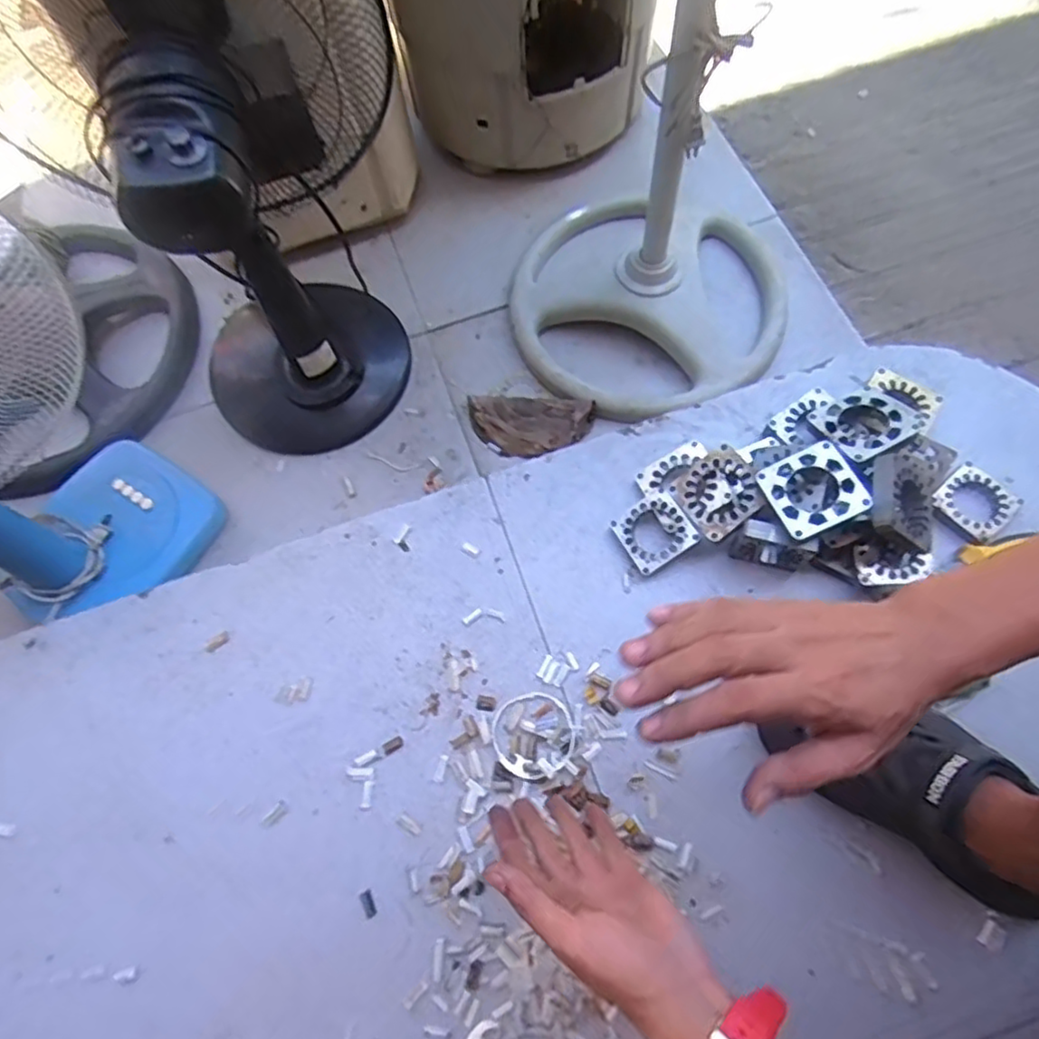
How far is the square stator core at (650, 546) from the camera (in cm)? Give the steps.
Edges: (625, 553), (684, 513)
True size: about 7.1 cm
Size in the image = sqrt((684 - 625)^2 + (553 - 513)^2) = 71 px
Focal length: about 660 px
Depth = focal length * true size / size in the image = 660 * 7.1 / 71 = 66.0 cm
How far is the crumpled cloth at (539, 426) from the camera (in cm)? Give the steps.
Edges: (468, 416), (593, 421)
True size: about 17.8 cm
Size in the image = sqrt((593 - 468)^2 + (421 - 416)^2) = 125 px
Depth = focal length * true size / size in the image = 660 * 17.8 / 125 = 94.0 cm
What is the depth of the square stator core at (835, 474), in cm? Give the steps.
Edges: (774, 511), (854, 470)
True size: about 8.2 cm
Size in the image = sqrt((854 - 774)^2 + (511 - 470)^2) = 90 px
Depth = focal length * true size / size in the image = 660 * 8.2 / 90 = 60.1 cm
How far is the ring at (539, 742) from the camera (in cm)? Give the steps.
Edges: (533, 691), (533, 782)
True size: about 8.3 cm
Size in the image = 782 - 691 = 91 px
Depth = focal length * true size / size in the image = 660 * 8.3 / 91 = 60.2 cm
